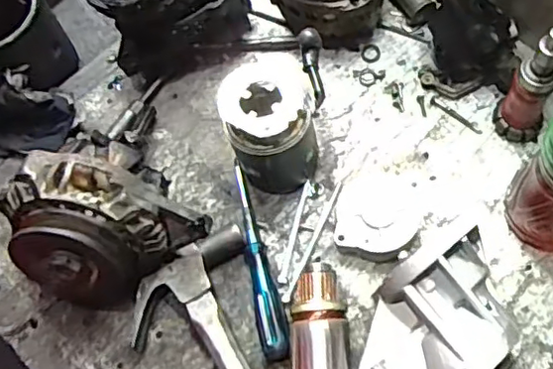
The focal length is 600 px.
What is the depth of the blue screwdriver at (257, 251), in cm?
56.7
